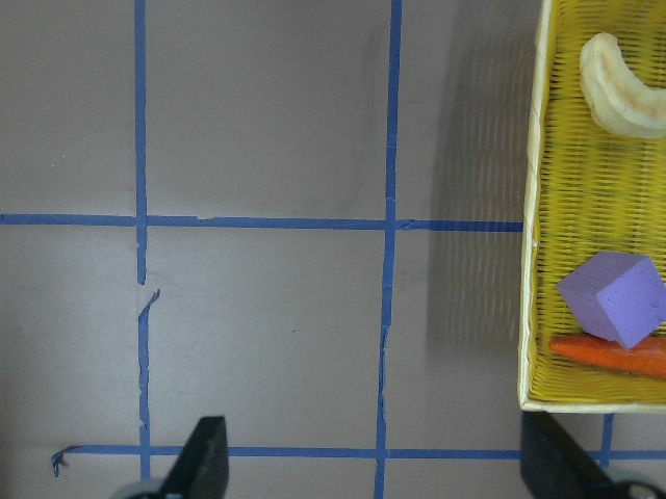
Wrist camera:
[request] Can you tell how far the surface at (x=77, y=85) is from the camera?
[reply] About 45.8 centimeters
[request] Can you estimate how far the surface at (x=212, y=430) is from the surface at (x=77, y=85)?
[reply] About 43.8 centimeters
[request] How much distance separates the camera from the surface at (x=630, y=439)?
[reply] About 50.4 centimeters
